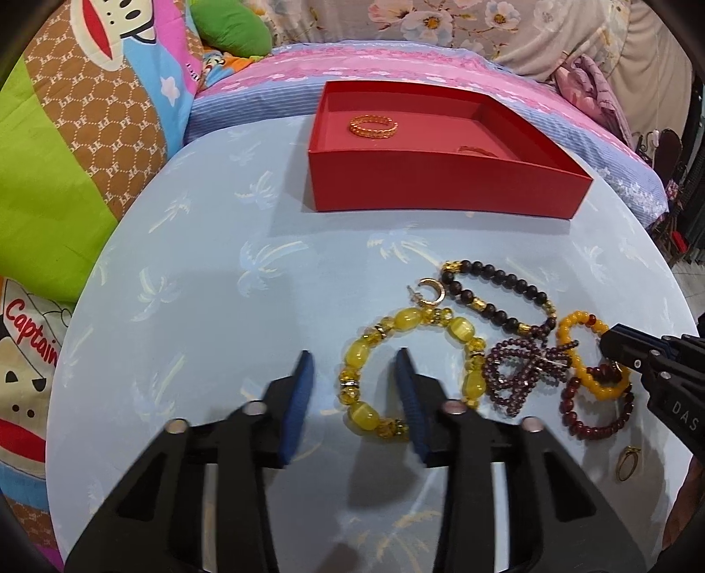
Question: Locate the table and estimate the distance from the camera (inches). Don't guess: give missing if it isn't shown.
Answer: (198, 309), 5.7 in

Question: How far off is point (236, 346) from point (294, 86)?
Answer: 15.9 in

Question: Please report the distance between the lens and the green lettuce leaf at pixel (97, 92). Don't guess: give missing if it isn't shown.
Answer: missing

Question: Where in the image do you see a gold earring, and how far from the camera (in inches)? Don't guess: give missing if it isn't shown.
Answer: (429, 293), 5.9 in

